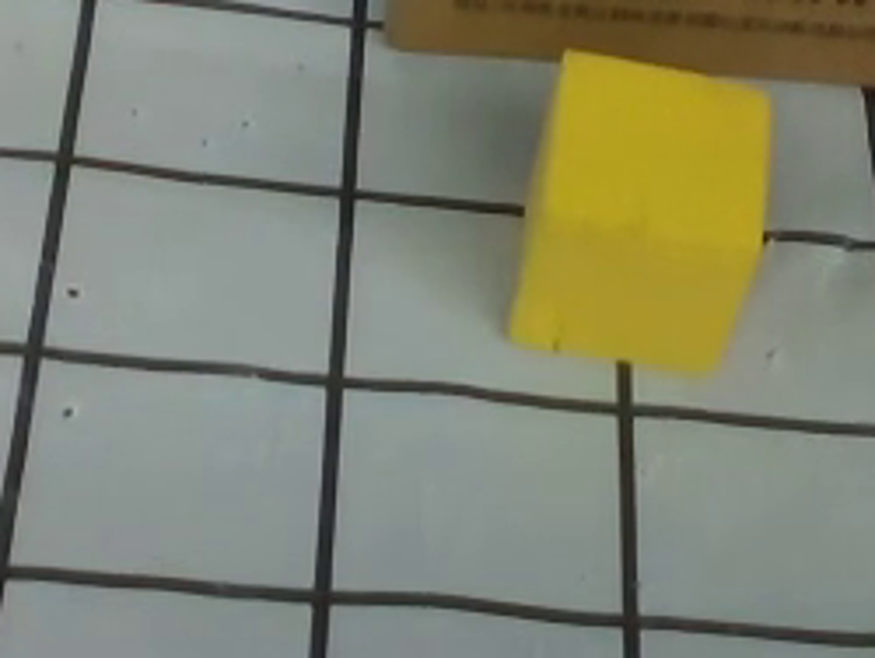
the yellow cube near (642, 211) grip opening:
4 cm
